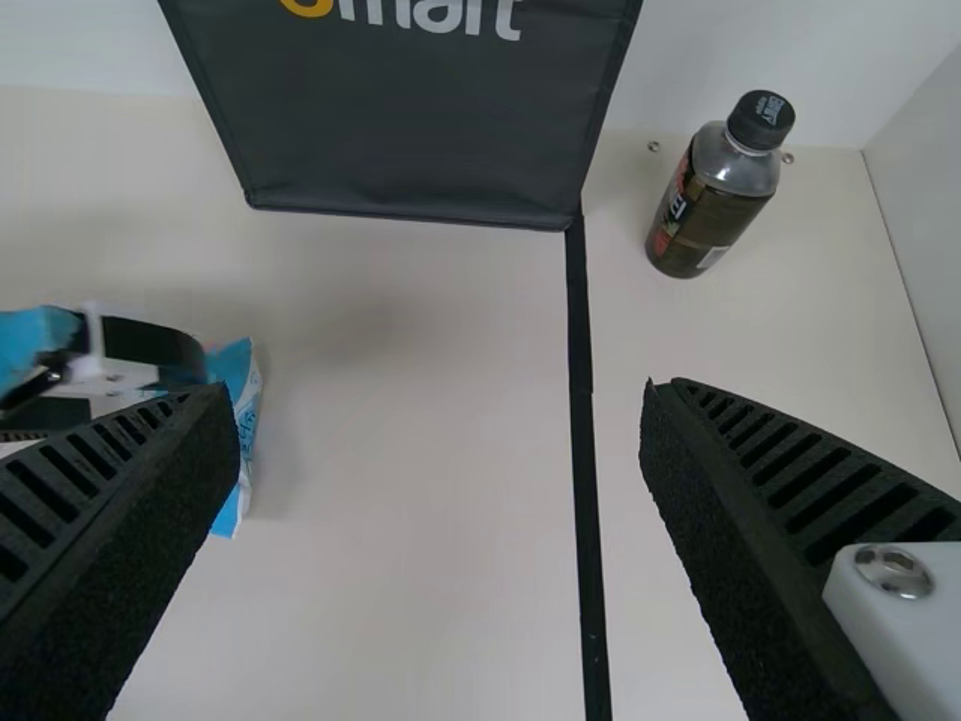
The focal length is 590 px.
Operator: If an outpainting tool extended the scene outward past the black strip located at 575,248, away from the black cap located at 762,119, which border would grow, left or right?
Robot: left
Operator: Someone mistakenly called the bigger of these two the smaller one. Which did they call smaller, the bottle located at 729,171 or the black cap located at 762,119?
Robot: the bottle
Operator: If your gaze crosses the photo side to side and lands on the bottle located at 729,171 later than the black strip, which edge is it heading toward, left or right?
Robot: right
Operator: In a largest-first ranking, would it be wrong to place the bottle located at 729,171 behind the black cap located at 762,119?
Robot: yes
